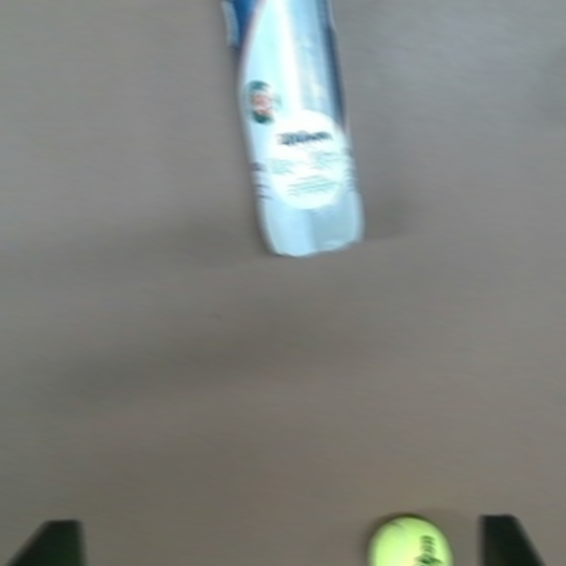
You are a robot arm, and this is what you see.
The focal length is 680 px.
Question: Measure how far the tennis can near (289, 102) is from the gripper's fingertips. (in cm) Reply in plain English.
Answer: My estimate: 36.2 cm.

